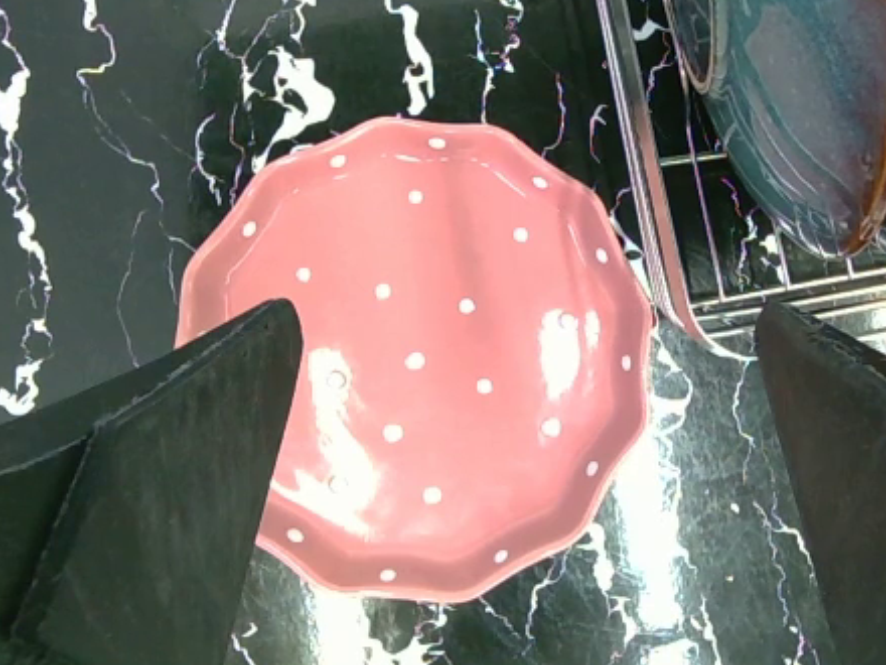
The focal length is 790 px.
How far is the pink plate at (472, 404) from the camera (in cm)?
32.7
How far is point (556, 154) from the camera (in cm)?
36.2
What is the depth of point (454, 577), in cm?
31.8
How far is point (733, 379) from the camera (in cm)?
35.6
